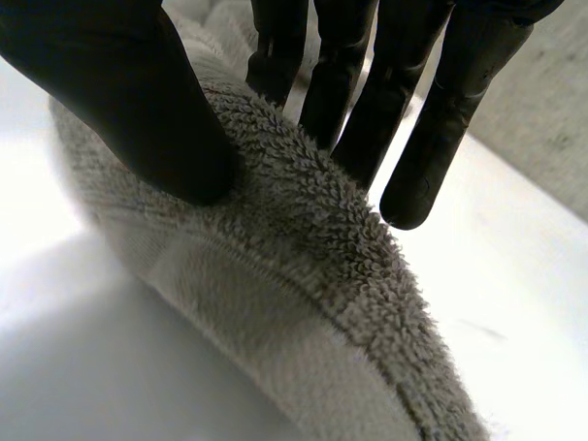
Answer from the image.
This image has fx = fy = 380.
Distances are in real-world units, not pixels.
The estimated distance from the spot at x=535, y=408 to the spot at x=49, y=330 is 0.219 m.
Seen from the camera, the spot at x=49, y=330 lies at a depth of 0.111 m.
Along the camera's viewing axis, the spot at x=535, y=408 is 0.193 m out.
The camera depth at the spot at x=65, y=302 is 0.118 m.
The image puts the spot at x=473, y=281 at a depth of 0.260 m.
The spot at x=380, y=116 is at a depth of 0.134 m.
